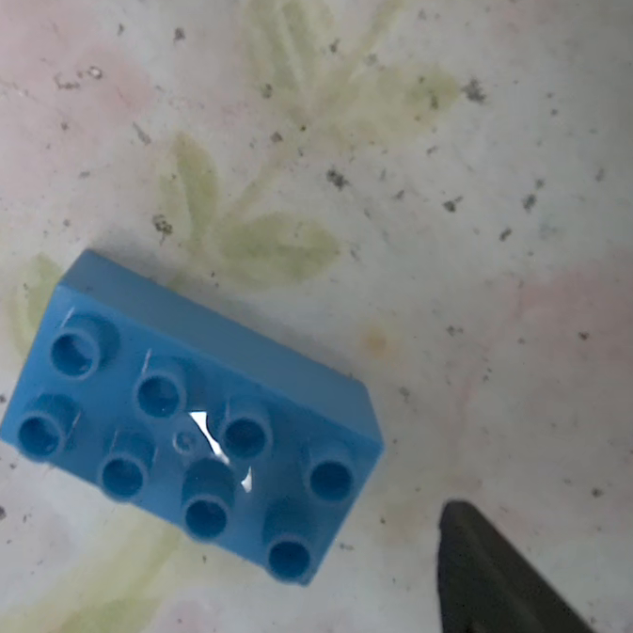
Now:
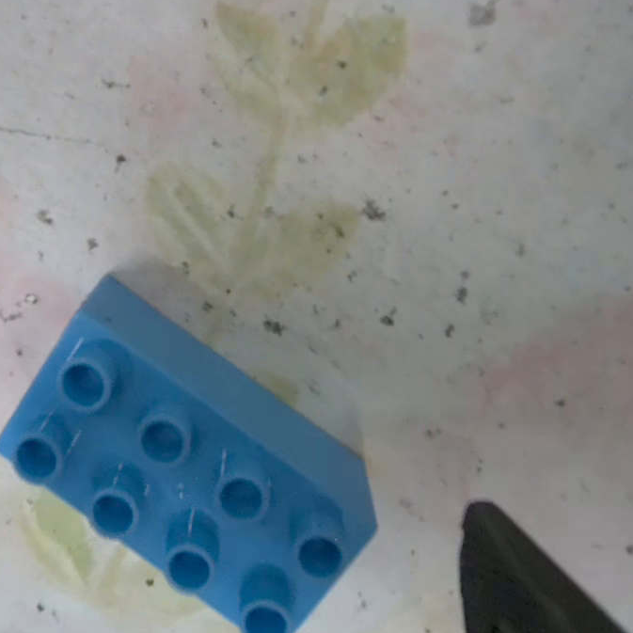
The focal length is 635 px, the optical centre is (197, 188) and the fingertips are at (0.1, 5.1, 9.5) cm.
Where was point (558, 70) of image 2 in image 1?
out of view
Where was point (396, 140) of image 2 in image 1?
[521, 26]
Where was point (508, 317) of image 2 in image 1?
[564, 238]
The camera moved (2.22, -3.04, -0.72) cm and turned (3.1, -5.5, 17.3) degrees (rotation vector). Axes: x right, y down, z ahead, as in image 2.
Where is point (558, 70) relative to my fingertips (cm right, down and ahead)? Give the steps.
In image 1: out of view, so can't triangulate
Depth by eye ≈ 11.2 cm
Right of the camera ≈ 6.4 cm
Down from the camera ≈ -1.9 cm
From the fingertips = (right, down, depth) - fingertips = (6.4, -1.9, 11.2) - (0.1, 5.1, 9.5) = (6.3, -7.0, 1.7) cm
Between the fingers? no
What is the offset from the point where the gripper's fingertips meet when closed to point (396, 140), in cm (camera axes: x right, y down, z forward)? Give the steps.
In image 1: (521, 26)
Lens distortion: small
With the camera's turn undone = (521, 26) rotated by (-3.1, 5.5, -17.3) degrees = (533, -46)
Parallax in y = -46 - 140 = -186 px
Pixels from centre = -46 - 188 = -234 px
Depth = (focal length * move down - pixels from centre * move ahead) / parallax = (635 * (-3.04) - (-234) * (-0.72)) / (-186) = (-1930.4 - 168.48) / (-186) = -2098.88 / (-186) = 11.3 cm
Right of the camera = (x - centre x) * depth / focal length = (396 - 197) * 11.3 / 635 = 3.5 cm
Down from the camera = (y - centre y) * depth / focal length = (140 - 188) * 11.3 / 635 = -0.9 cm
From the fingertips = (right, down, depth) - fingertips = (3.5, -0.9, 11.3) - (0.1, 5.1, 9.5) = (3.4, -6.0, 1.8) cm
Between the fingers? no
